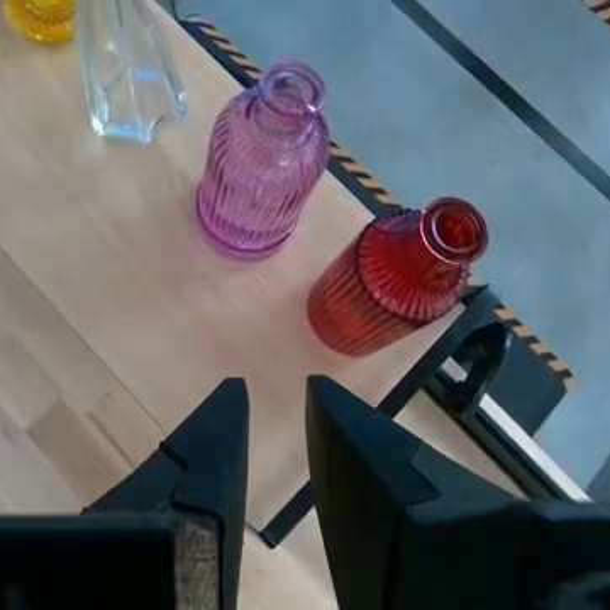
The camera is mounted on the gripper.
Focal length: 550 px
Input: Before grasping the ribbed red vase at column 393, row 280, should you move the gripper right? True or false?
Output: true
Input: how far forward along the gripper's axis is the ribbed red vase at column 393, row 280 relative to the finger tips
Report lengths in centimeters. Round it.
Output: 14 centimeters in the pointing direction.
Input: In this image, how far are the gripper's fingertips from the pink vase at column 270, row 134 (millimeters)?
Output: Approximately 171 millimeters.
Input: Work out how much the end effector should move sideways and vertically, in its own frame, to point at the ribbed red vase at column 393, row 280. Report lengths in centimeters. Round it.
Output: Go 7 centimeters to the right and 2 centimeters down.
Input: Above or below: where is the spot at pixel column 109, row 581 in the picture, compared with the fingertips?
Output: The spot at pixel column 109, row 581 appears below the fingertips in the picture.
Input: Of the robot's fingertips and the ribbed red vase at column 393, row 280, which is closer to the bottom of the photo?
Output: The robot's fingertips are closer to the bottom edge than the ribbed red vase at column 393, row 280.
